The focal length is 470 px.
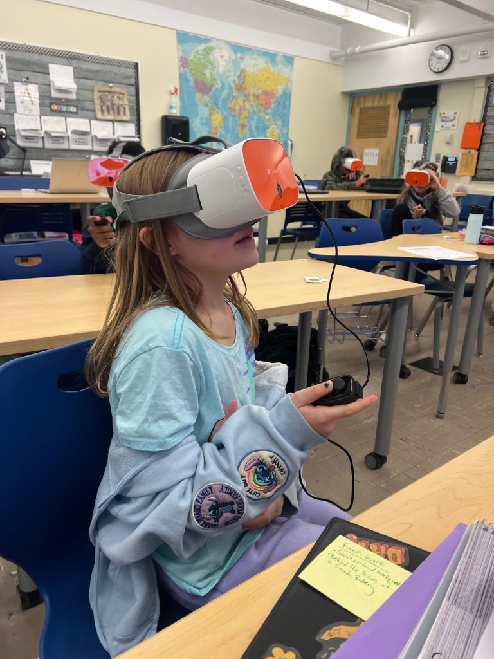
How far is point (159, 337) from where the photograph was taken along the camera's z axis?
680 millimetres

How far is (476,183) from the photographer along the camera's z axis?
623 centimetres

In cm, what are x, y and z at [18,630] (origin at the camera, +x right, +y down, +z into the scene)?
(-59, 78, 121)

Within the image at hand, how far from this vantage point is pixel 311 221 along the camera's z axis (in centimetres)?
512

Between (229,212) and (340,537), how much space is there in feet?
1.46

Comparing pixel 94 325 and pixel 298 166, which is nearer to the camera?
pixel 94 325

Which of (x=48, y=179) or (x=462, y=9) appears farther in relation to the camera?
(x=462, y=9)

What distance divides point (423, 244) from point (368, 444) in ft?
4.12

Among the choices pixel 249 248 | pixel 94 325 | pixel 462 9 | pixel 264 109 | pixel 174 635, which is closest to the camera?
pixel 174 635

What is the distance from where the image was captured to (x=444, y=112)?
6414 mm

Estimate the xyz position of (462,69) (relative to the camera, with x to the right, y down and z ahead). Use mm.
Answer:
(2757, -3324, 5965)

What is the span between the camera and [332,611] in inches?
18.0

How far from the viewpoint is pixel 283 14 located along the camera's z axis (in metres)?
6.48

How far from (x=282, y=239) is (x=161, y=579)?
671 centimetres

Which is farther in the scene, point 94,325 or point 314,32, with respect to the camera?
point 314,32

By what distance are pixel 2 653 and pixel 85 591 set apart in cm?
60

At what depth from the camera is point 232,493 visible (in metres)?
0.62

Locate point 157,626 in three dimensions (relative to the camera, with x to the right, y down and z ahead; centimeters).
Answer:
(-14, 46, 72)

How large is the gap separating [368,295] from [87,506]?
1106 mm

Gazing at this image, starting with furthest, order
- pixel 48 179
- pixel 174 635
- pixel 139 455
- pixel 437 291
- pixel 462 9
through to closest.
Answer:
pixel 462 9, pixel 48 179, pixel 437 291, pixel 139 455, pixel 174 635

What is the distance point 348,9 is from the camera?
196 inches

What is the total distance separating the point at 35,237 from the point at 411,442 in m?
3.28

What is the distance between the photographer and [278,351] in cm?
213
